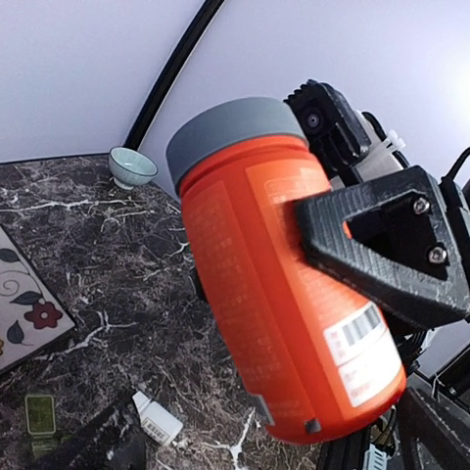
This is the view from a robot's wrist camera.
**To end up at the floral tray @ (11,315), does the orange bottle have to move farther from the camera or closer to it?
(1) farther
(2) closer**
(1) farther

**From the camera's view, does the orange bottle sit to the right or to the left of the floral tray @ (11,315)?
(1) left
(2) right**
(2) right

